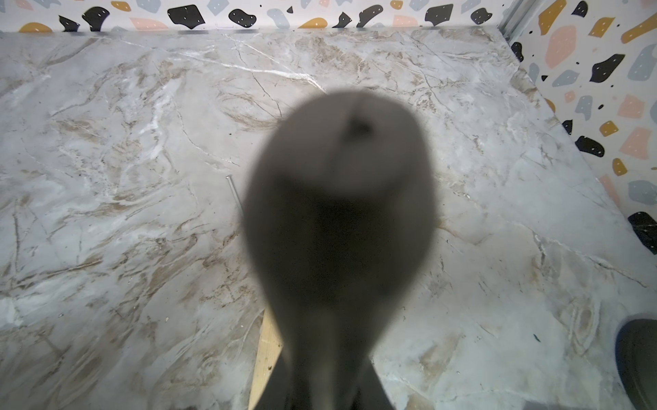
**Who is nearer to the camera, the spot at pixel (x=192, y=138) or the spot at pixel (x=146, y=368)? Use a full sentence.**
Depth-wise, of the spot at pixel (x=192, y=138) and the spot at pixel (x=146, y=368), the nearer is the spot at pixel (x=146, y=368).

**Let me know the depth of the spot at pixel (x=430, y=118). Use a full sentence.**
The spot at pixel (x=430, y=118) lies at roughly 371 millimeters from the camera.

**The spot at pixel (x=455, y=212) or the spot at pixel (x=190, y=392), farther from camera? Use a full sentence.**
Between the spot at pixel (x=455, y=212) and the spot at pixel (x=190, y=392), the one lying at greater depth is the spot at pixel (x=455, y=212).

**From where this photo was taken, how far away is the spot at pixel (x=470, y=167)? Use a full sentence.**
In camera coordinates, the spot at pixel (x=470, y=167) has a depth of 337 millimeters.

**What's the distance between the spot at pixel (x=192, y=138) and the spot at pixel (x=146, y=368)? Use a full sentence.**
The estimated distance from the spot at pixel (x=146, y=368) to the spot at pixel (x=192, y=138) is 256 millimeters.

